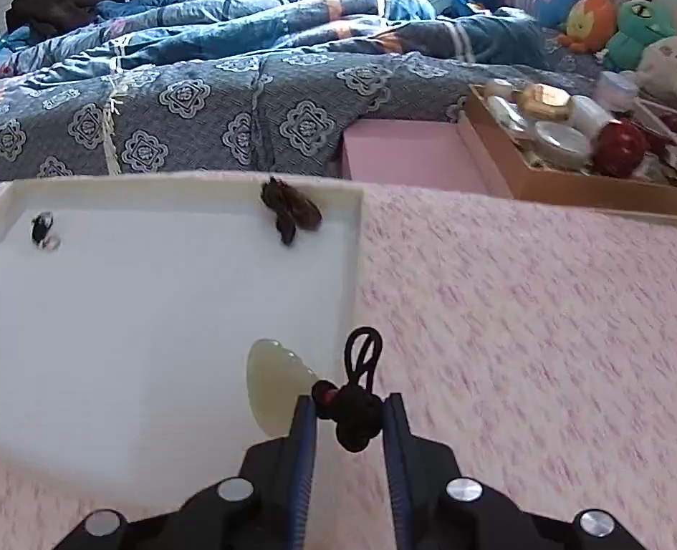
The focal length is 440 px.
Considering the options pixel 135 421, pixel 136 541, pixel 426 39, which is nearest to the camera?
pixel 136 541

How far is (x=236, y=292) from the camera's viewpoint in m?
0.29

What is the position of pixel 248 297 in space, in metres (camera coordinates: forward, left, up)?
(0.286, 0.059, -0.015)

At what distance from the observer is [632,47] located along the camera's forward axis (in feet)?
2.46

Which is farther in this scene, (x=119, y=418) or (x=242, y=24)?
(x=242, y=24)

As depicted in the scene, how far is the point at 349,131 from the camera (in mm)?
618

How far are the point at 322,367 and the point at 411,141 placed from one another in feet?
1.46

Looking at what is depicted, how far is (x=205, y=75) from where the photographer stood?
63.6 centimetres

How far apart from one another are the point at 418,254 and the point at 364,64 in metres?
0.46

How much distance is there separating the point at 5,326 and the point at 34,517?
150 millimetres

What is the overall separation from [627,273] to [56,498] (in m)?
0.44

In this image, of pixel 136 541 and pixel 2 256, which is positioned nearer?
pixel 136 541

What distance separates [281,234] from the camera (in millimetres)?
325

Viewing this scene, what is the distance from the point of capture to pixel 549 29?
3.418 ft

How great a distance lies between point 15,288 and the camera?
0.28 metres

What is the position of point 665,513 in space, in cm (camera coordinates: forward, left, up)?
(18.1, -19.7, -14.1)

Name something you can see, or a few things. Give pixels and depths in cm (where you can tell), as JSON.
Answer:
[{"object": "black knotted cord", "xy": [357, 416]}, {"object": "blue-quilted bed", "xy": [217, 108], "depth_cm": 62.3}, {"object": "pale jade pendant", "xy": [278, 377], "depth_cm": 13.6}]

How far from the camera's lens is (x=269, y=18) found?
42.46 inches
